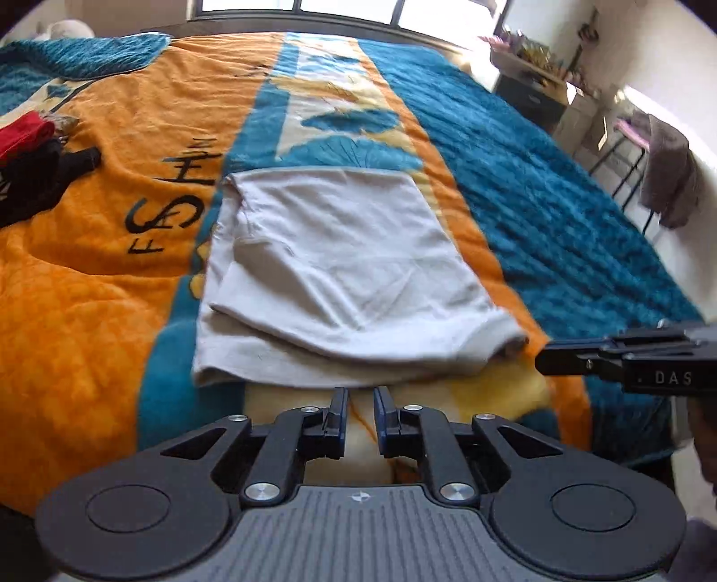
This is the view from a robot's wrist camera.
Query: From where this photo was taken, how far away is the surface at (230, 199)? Use m. Leave out the unit.
Result: 0.302
Query: Any white garment in view?
Result: yes
